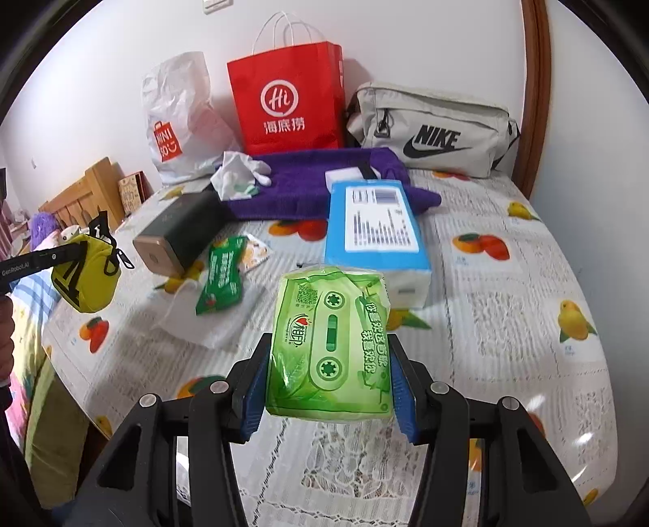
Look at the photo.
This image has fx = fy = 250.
To pick up the green tissue pack seen at (329, 359), how wide is it across? (in meters) Return JSON.
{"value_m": 0.049}
